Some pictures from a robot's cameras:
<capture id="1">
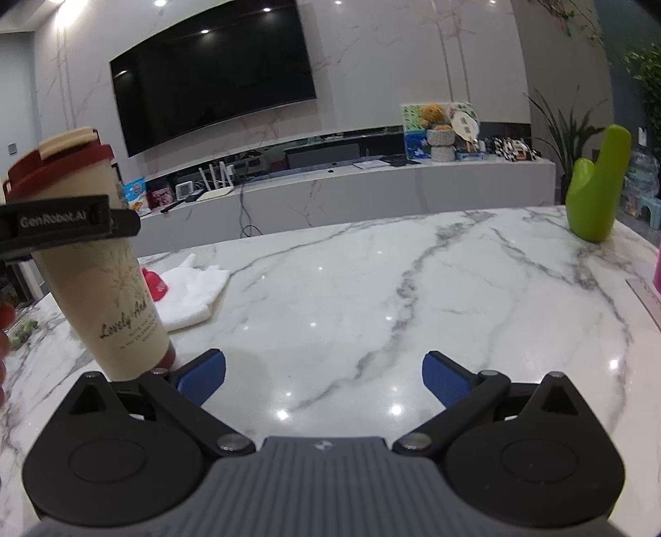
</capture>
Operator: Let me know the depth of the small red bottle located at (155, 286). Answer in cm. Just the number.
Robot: 33.5
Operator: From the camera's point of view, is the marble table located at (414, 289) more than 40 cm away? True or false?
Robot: False
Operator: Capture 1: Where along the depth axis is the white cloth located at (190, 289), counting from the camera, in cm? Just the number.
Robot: 36.1
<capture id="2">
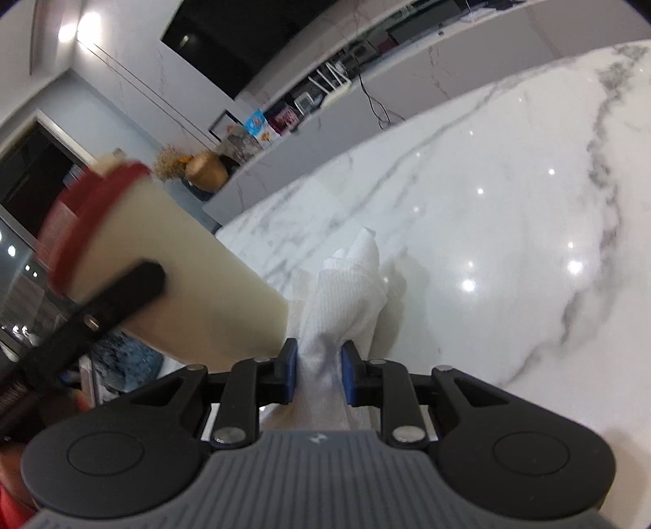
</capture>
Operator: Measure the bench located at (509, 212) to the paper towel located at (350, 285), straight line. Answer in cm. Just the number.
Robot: 12.6
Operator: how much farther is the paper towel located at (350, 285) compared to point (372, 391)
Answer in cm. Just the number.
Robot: 5.5
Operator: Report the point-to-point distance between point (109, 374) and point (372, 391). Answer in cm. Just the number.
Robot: 53.5
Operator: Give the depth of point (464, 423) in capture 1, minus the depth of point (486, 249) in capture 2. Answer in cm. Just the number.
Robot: -11.0
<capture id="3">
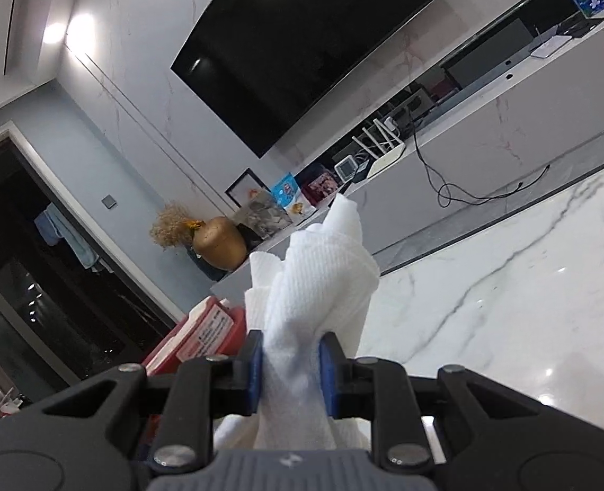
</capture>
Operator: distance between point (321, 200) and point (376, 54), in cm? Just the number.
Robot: 88.5
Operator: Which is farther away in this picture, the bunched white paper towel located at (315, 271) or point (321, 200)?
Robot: point (321, 200)
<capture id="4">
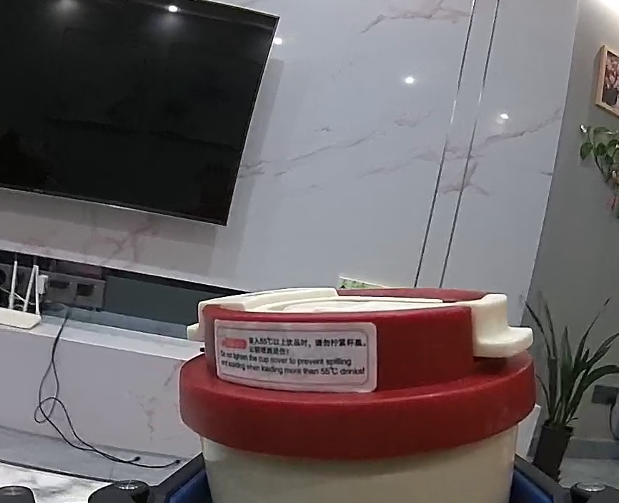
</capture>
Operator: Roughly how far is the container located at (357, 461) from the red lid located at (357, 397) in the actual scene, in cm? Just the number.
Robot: 1.1
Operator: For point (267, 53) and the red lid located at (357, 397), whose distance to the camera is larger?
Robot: point (267, 53)
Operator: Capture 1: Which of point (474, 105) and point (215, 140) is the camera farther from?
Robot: point (215, 140)
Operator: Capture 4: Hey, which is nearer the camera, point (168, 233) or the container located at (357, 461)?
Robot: container located at (357, 461)
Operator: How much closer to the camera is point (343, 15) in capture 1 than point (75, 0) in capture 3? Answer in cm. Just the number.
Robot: 87.0
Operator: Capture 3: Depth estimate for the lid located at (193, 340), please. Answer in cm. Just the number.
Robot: 17.3
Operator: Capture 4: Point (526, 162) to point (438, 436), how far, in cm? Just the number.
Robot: 216.6
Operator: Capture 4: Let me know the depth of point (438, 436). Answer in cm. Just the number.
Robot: 8.5
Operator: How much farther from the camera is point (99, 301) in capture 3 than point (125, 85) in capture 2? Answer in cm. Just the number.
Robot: 130.1
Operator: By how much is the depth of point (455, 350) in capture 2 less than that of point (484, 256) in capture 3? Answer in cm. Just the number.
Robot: 25.5
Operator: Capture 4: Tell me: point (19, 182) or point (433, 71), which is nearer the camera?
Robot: point (19, 182)
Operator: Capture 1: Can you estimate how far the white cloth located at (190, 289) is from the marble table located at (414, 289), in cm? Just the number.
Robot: 26.3
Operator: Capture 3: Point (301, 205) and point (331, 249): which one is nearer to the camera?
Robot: point (331, 249)
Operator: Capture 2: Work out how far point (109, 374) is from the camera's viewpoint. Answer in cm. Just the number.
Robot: 42.7
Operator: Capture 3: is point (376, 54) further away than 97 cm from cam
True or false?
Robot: True
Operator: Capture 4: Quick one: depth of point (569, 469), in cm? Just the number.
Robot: 197.5
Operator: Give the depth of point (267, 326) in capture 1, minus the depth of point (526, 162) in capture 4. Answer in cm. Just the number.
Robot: -175.0
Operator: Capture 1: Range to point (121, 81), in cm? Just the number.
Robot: 131.7
